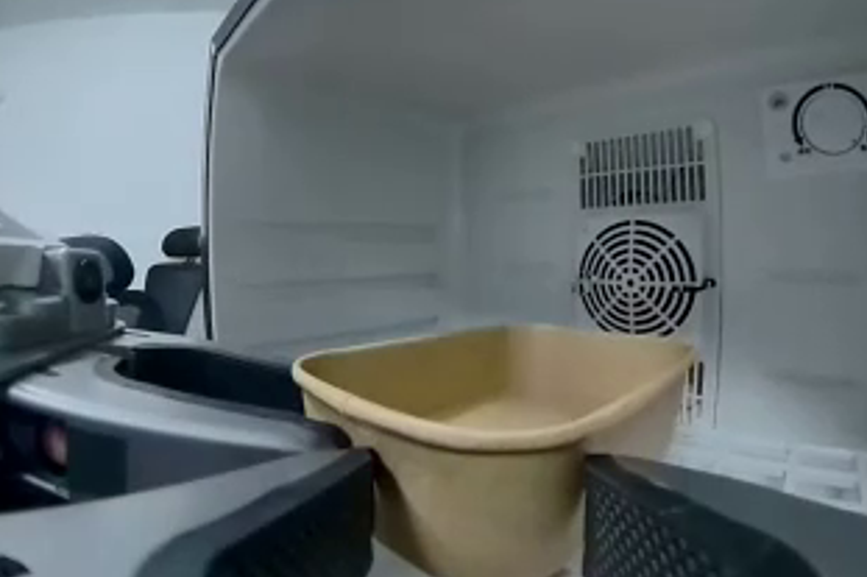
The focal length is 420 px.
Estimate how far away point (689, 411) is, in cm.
25.1
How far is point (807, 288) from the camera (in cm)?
20.4
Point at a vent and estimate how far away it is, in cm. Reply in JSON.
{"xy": [642, 277], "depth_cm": 26.3}
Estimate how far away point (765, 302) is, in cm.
22.0
